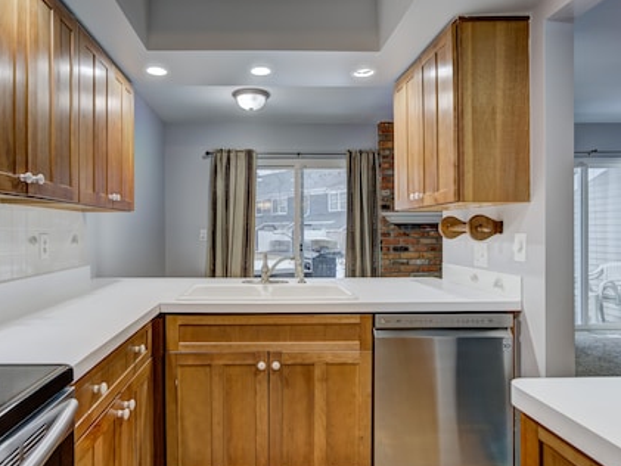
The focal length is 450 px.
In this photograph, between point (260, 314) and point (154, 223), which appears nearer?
point (260, 314)

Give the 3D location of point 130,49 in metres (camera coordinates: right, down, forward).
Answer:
(-0.89, -0.91, 2.15)

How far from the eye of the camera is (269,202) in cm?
494

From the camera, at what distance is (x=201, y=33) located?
221 centimetres

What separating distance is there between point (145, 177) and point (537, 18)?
305cm

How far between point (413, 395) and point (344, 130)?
338 cm

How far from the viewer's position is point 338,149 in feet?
16.1

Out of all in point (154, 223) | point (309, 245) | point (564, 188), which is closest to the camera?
point (564, 188)

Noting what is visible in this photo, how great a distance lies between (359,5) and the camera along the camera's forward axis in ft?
7.64

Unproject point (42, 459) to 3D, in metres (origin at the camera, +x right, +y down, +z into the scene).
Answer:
(-0.51, 0.43, 0.81)

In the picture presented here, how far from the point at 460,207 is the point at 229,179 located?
9.15 ft

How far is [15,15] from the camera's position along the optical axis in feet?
4.27

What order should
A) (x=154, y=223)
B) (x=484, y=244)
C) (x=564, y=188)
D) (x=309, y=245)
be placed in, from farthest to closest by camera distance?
(x=309, y=245) → (x=154, y=223) → (x=484, y=244) → (x=564, y=188)

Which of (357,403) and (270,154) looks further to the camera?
(270,154)

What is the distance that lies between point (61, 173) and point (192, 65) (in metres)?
1.09

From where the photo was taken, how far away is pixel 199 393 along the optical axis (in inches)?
78.5

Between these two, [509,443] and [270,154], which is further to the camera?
[270,154]

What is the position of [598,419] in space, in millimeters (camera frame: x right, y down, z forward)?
(501, 328, 849)

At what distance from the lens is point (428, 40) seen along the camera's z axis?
2246 millimetres

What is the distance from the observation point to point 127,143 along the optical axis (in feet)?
7.99

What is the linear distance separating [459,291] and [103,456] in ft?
5.92

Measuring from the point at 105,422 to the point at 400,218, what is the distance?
3.37 meters

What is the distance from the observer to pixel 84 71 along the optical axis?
6.01ft
